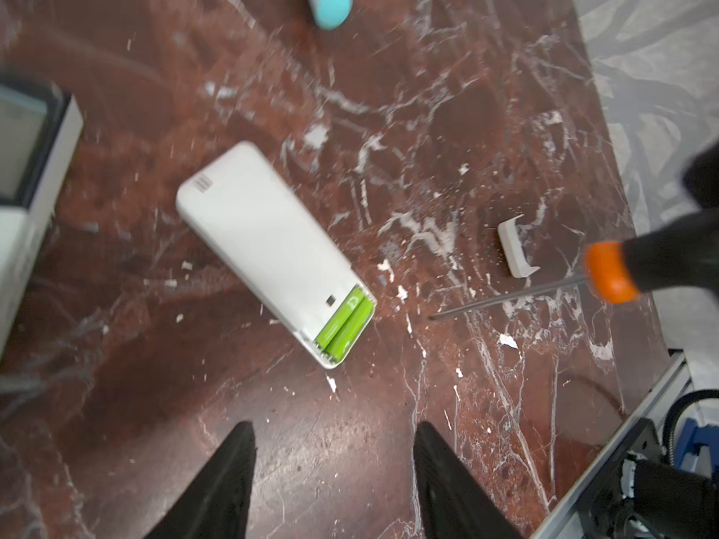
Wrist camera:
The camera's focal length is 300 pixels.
How far away does the spot at column 310, row 418 sit from the point where this was shot? Roughly is fine.
About 18 cm
How far into the scene is the spot at column 275, row 207, counting from the camera? Roughly is fine.
About 17 cm
Which sits in front relative to the camera, the spot at column 605, row 429 or the spot at column 131, row 19?
The spot at column 131, row 19
From the camera, how far is the spot at column 462, row 154? Roughly is fine.
About 30 cm
How far do you reckon the spot at column 462, row 154 is from the spot at column 275, row 207? Roughly is fine.
About 21 cm
Tell me the distance from the camera to the spot at column 139, row 58. Roughly is fine.
About 15 cm
